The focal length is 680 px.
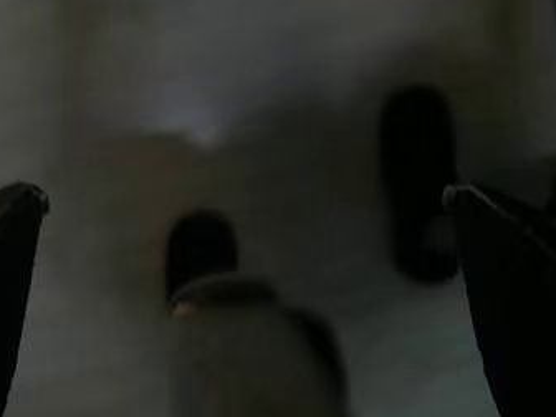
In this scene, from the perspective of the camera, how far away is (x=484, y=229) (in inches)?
4.18

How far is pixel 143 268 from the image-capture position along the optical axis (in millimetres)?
581

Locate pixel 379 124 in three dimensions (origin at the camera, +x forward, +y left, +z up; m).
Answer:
(0.599, -0.088, 0.074)

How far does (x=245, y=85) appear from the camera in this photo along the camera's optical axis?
57.8cm

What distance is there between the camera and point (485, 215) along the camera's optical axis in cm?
10.6

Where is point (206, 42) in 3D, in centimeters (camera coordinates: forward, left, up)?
(57.3, 6.3, 14.5)

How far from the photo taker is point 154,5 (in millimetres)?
562

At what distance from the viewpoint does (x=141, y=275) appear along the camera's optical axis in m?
0.581

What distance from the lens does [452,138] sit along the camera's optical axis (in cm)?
61.4

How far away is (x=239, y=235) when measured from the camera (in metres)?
0.589

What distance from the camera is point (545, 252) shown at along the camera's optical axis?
0.089 m
